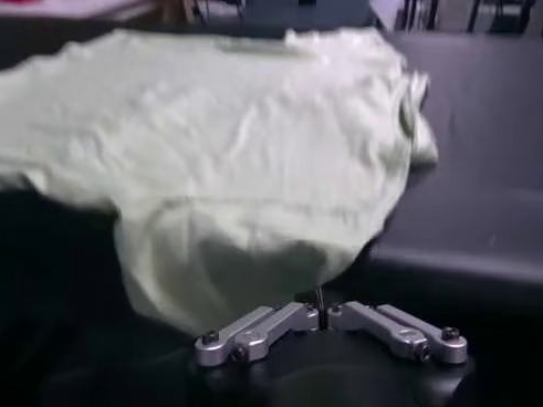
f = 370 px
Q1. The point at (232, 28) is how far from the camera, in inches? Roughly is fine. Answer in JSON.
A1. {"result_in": 29}

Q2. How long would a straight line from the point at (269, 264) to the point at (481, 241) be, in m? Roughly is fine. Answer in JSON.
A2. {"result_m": 0.15}

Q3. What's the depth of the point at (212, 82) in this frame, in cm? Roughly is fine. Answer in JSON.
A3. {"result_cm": 49}

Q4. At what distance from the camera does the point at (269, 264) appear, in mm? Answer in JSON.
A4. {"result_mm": 245}

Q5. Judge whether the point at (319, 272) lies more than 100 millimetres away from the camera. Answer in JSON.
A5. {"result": true}

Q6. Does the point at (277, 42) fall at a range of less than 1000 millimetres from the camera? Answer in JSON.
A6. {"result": true}

